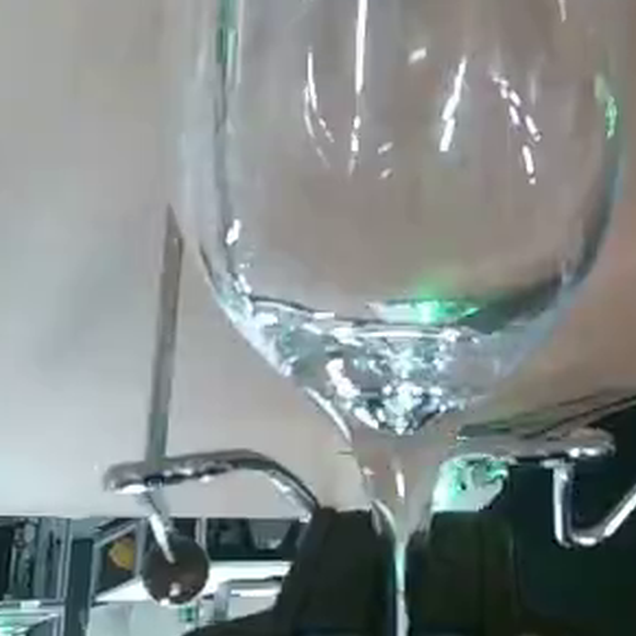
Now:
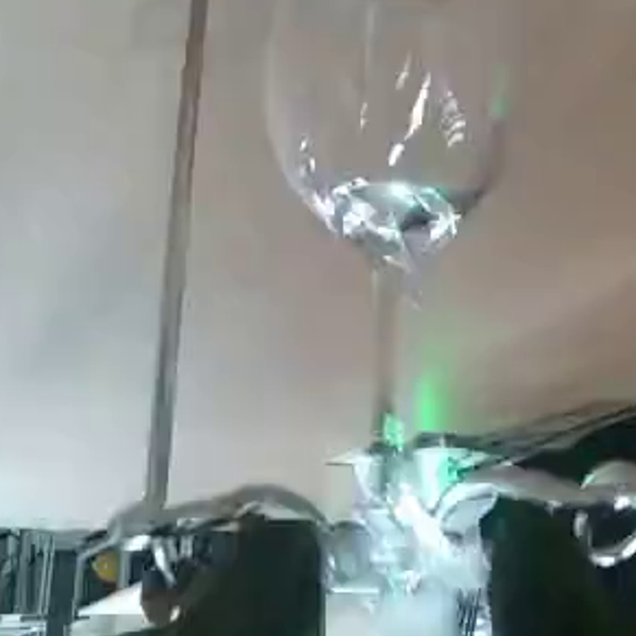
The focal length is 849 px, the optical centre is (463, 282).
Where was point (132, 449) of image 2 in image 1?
[145, 437]
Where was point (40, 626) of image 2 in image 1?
[59, 611]
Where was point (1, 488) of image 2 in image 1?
[18, 476]
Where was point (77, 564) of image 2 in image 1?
[94, 552]
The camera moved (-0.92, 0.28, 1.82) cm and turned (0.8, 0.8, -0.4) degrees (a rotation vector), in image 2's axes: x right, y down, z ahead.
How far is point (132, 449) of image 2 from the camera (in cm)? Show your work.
Same point in image 1: (145, 437)
Lens distortion: small
With the camera's turn undone = (145, 437) rotated by (-0.8, -0.8, 0.4) degrees = (129, 448)
Disparity in x = 129 - 132 = -3 px, too small to triangulate
Depth by eye ≈ 105.5 cm
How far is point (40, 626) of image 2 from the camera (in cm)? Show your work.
Same point in image 1: (59, 611)
Lens distortion: small
With the camera's turn undone = (59, 611) rotated by (-0.8, -0.8, 0.4) degrees = (40, 624)
Disparity in y = 624 - 626 = -2 px, too small to triangulate
Depth by eye ≈ 401.9 cm
